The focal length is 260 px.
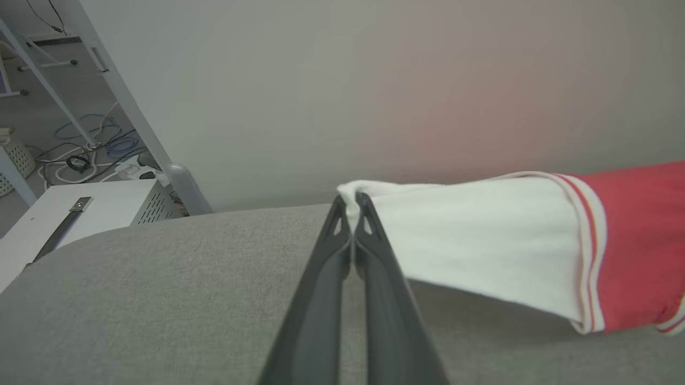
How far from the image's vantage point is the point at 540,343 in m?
0.156

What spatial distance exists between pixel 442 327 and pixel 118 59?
48.9cm

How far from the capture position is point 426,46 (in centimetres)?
33.8

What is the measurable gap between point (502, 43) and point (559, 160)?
273 mm

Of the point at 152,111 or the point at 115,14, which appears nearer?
the point at 115,14

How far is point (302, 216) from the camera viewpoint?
10.13 inches

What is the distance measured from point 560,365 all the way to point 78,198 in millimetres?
797

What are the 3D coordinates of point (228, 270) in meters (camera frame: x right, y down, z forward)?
(-0.089, 0.069, 0.204)

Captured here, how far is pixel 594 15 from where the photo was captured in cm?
30.7

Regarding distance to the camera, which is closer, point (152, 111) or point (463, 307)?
point (463, 307)

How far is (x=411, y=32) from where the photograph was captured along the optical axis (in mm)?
328

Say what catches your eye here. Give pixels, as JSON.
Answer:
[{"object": "garment", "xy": [482, 240]}]

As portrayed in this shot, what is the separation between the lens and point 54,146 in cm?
95.2

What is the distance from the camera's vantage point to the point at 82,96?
1.323 meters

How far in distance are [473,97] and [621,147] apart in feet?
1.049

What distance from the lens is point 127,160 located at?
885mm

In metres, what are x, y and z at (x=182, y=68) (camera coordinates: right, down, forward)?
(-0.221, -0.160, 0.357)

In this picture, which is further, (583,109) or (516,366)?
(583,109)
